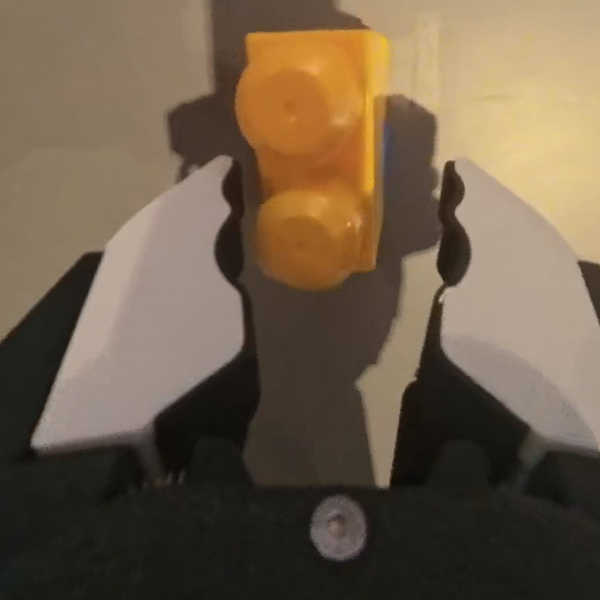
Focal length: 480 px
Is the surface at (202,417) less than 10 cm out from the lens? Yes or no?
Yes.
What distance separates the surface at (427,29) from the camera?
16 cm.
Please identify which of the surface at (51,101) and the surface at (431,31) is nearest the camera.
The surface at (431,31).
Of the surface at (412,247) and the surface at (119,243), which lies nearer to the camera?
The surface at (119,243).
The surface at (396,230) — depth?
20 cm.
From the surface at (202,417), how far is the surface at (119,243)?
4 cm.
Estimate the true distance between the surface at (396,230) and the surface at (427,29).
8 cm.
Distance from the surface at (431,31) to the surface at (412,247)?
9 cm.
